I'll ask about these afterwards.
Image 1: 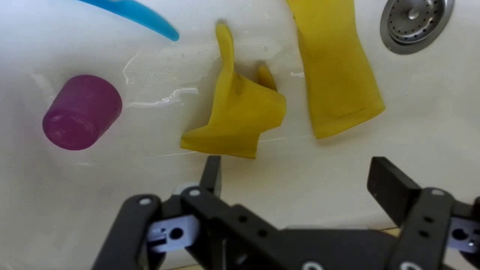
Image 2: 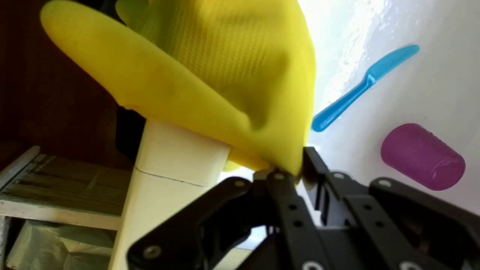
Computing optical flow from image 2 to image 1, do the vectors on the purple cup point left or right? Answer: left
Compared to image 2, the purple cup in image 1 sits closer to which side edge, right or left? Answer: left
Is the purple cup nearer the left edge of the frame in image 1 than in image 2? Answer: yes
